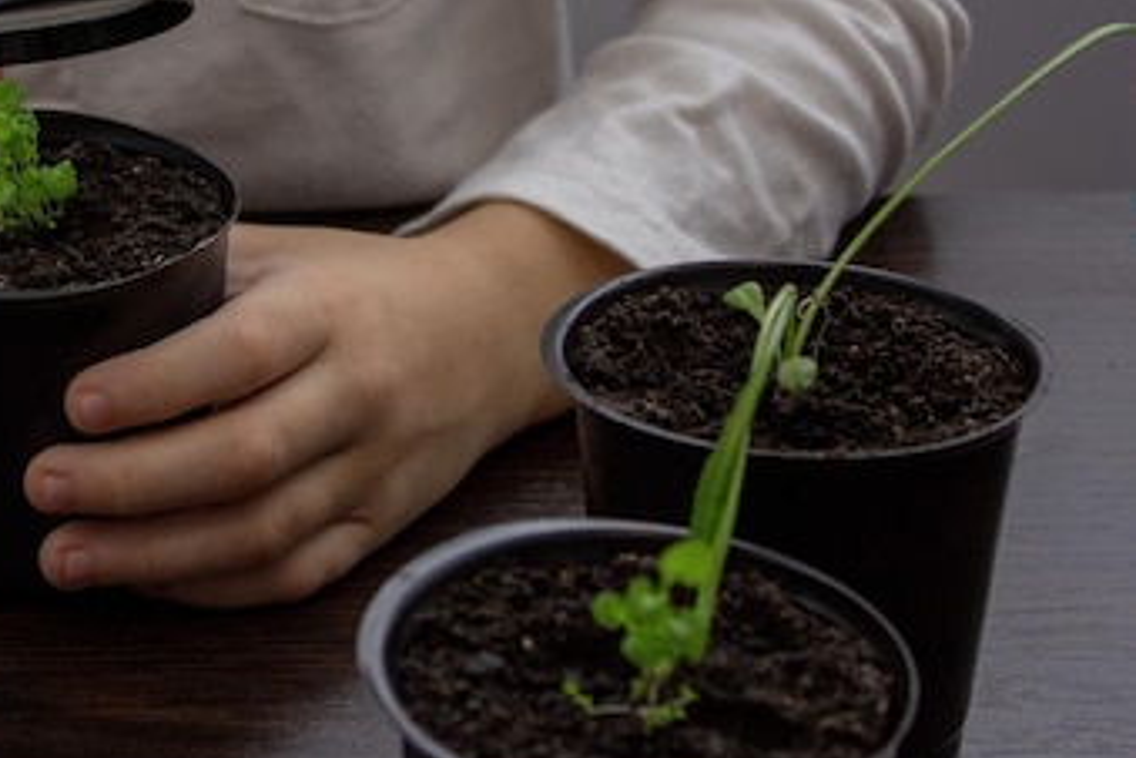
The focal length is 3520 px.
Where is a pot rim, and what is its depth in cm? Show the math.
Position in the image: (645, 531)
Edge pixels: (363, 625), (913, 706)
Span in the image = √((913 − 363)² + (706 − 625)²) = 556 px
Physical span ≈ 10.1 cm
Distance from the camera = focal length × physical span ÷ span in the image = 3520 × 10.1 ÷ 556 = 63.9 cm
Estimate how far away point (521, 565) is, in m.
0.659
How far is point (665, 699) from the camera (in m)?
0.622
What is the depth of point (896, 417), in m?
0.701
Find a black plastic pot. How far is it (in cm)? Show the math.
Position in the image: (839, 498)
Edge pixels: (571, 303), (986, 605)
Span in the image = √((986 − 571)² + (605 − 303)²) = 513 px
Physical span ≈ 10.1 cm
Distance from the camera = focal length × physical span ÷ span in the image = 3520 × 10.1 ÷ 513 = 69.3 cm
